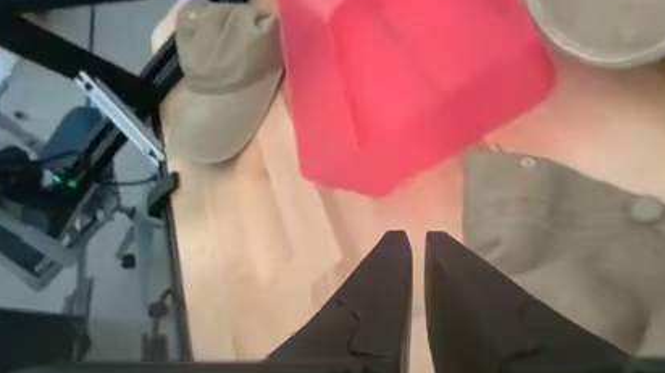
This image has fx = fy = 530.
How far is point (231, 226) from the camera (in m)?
0.53
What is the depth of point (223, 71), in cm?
54.9
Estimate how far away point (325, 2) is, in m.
0.54
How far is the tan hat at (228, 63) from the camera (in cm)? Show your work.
Actual size ≈ 16.7 cm
Edge pixels: (224, 160), (231, 5)
Size in the image = √((231 - 224)² + (160 - 5)²) = 155 px
Depth = focal length · actual size / size in the image = 530 · 16.7 / 155 = 57.1 cm
